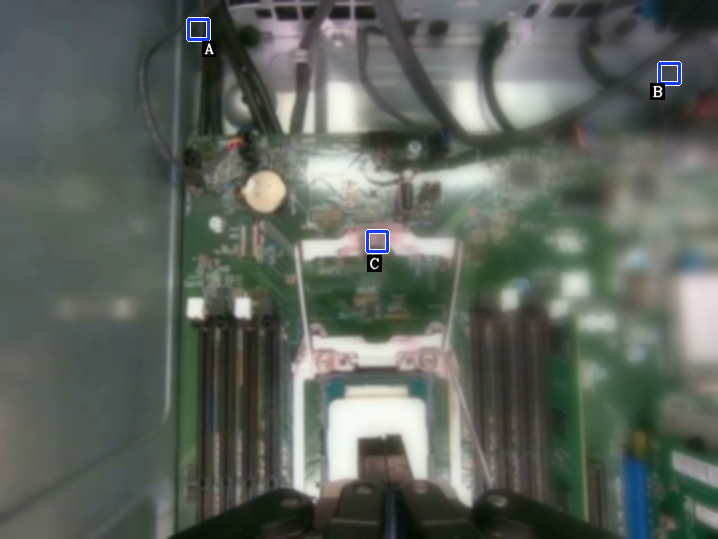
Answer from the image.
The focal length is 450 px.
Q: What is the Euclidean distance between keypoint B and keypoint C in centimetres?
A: 16.8
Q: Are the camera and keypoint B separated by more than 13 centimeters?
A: Yes.
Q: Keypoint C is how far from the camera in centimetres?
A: 16.0
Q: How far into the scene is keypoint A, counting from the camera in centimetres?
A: 23.1
